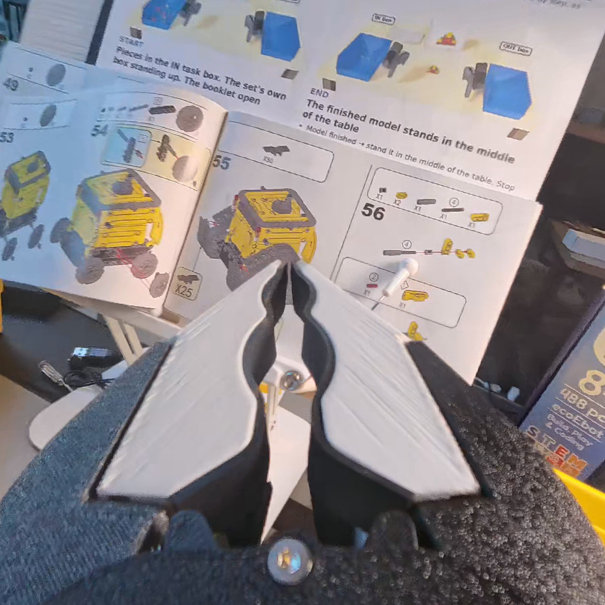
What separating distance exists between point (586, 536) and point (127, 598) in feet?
0.21

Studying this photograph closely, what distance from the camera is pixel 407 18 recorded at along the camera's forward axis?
0.23m

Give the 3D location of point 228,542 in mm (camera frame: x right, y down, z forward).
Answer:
(-54, 172, 282)

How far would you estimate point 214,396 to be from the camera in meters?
0.08

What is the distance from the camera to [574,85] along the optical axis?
0.692 feet

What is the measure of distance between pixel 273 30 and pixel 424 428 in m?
0.25

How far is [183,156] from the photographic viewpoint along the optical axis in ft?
0.75

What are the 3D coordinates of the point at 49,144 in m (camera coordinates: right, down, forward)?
(-0.164, -0.101, 0.253)

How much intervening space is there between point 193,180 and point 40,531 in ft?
0.69

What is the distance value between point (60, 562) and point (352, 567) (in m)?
0.04

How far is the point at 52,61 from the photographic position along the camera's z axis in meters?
0.27

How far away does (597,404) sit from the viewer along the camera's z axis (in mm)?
313

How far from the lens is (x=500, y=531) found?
0.194 ft

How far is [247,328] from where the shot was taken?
0.10 metres

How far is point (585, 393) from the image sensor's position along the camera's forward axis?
317 millimetres

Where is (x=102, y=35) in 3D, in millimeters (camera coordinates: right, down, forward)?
(-132, -174, 258)
